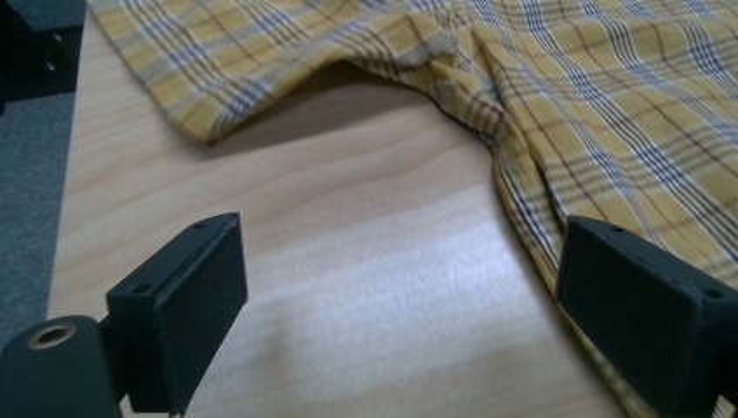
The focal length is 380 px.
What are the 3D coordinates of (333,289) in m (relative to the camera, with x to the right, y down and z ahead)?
(-0.012, 0.026, 0.122)

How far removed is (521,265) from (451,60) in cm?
8.5

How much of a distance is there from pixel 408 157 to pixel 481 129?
1.24 inches

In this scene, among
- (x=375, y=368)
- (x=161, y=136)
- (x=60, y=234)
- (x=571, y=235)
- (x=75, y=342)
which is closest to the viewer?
(x=75, y=342)

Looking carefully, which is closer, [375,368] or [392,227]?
[375,368]

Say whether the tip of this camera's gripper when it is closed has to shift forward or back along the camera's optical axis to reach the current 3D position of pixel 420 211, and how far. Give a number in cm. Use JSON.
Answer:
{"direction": "forward", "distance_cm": 2.3}

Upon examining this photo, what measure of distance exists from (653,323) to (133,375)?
9.2 centimetres

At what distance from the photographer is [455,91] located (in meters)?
0.151

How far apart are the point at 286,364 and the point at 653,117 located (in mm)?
168

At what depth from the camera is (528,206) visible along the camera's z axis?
0.130 m

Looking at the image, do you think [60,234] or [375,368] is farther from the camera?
[60,234]

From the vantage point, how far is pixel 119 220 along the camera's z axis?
0.440 feet

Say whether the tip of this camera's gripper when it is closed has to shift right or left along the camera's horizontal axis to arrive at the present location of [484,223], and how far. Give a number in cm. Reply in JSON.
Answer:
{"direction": "right", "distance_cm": 3.2}

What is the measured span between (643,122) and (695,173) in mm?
27

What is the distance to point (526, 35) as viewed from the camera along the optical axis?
0.602ft

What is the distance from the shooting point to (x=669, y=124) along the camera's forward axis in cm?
15.0

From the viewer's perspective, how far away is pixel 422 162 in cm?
14.8

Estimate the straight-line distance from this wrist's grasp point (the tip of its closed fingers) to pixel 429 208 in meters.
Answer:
0.028

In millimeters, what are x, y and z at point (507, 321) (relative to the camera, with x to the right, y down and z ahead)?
(43, 35, 117)

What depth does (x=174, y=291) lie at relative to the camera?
0.065 meters

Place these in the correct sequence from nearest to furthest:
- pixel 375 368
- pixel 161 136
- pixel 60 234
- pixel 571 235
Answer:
pixel 571 235 < pixel 375 368 < pixel 60 234 < pixel 161 136

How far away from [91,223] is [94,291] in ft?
0.088

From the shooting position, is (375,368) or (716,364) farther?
(375,368)

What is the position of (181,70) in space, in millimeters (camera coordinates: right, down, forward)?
(-86, -64, 172)

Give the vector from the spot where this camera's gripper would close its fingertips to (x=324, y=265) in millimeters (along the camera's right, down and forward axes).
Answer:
(-24, 11, 13)

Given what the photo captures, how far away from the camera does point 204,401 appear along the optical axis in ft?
0.346

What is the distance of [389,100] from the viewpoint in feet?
0.542
